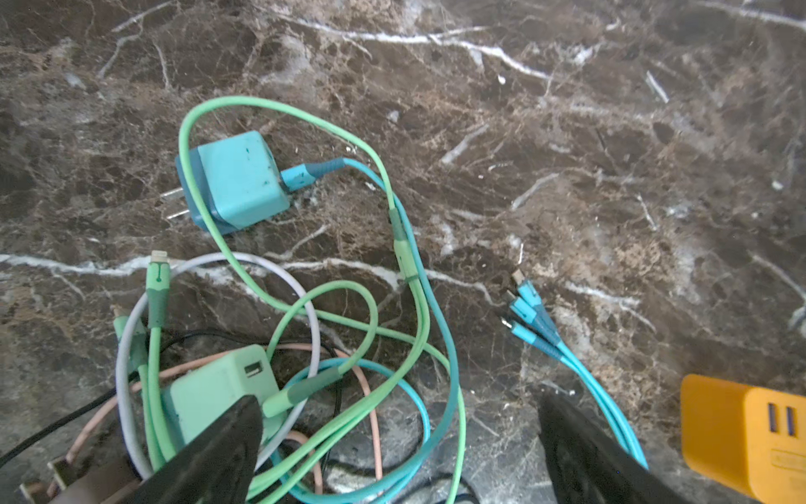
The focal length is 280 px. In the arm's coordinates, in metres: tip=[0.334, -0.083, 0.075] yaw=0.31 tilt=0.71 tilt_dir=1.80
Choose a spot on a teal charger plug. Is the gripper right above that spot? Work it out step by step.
Teal charger plug: at (244, 190)
Spot straight below the gripper: (389, 387)
Offset right in the image ≈ -0.077 m
Offset up in the image ≈ 0.093 m
Image right, in the arm's axes = (cos(yaw), sin(yaw)) = (cos(0.31), sin(0.31)) = (0.952, 0.305)
Image up, in the arm's axes = (-sin(yaw), cos(yaw)) = (-0.305, 0.952)
Move = offset right × image right + offset up × image up = -0.077 × (0.952, 0.305) + 0.093 × (-0.305, 0.952) = (-0.102, 0.065) m
Goal = tip + move = (0.334, -0.083) + (-0.102, 0.065) = (0.232, -0.018) m
Length of the move = √((-0.102)² + 0.065²) = 0.121 m
Lined up (within 0.02 m)? 0.121 ≥ 0.02, so no
